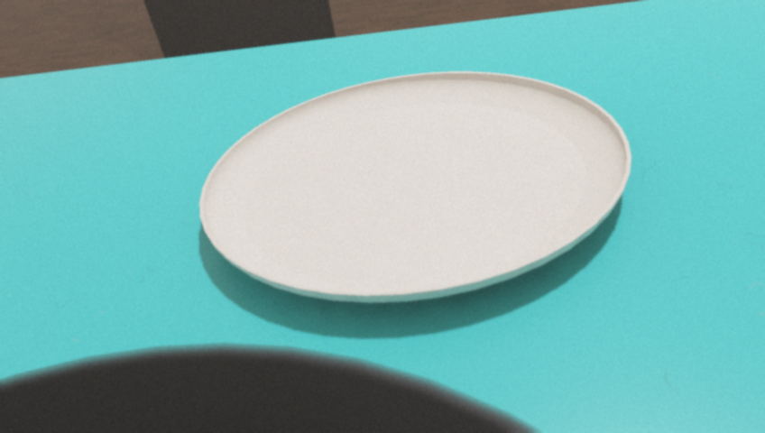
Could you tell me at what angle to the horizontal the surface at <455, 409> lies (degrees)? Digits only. 90
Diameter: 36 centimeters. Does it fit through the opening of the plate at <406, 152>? no
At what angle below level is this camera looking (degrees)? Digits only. 34
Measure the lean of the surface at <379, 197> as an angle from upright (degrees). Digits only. 90
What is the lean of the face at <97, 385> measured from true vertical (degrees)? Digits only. 0
